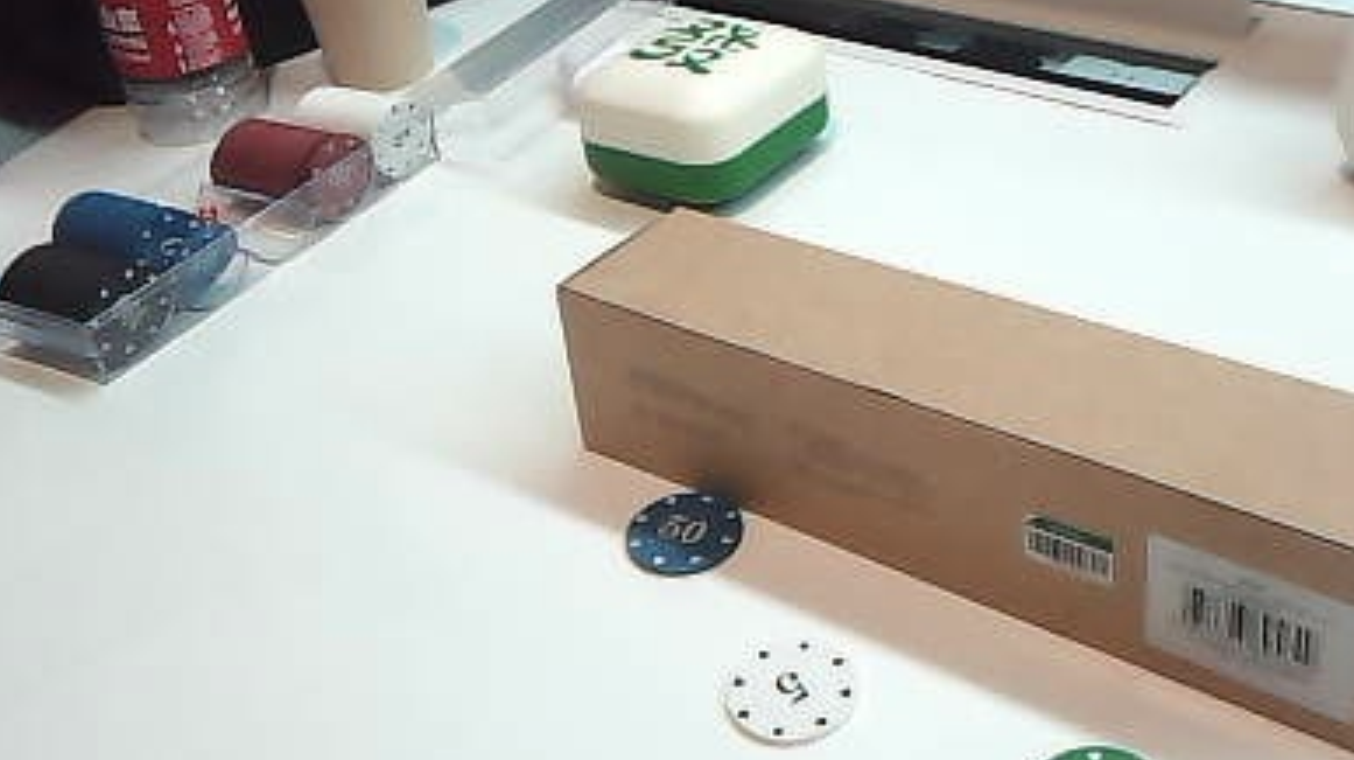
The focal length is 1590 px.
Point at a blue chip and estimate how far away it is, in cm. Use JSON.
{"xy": [680, 534], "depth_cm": 51.8}
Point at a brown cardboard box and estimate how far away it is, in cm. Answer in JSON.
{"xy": [1257, 534], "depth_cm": 41.2}
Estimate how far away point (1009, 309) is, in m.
0.501
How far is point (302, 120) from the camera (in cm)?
74.3
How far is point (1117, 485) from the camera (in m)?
0.432
